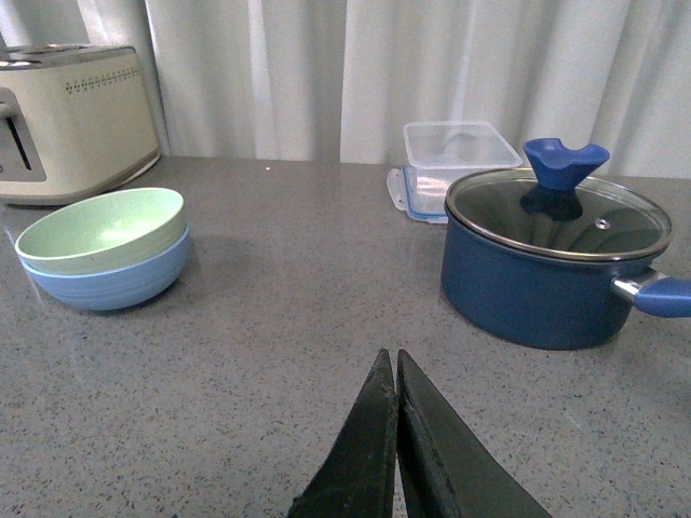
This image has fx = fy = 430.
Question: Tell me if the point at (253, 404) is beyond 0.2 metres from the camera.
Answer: Yes.

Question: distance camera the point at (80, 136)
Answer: Around 53.2 centimetres.

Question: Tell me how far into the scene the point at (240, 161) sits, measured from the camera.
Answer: Around 73.6 centimetres.

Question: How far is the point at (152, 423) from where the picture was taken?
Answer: Around 27.1 centimetres.

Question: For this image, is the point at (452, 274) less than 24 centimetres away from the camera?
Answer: No.

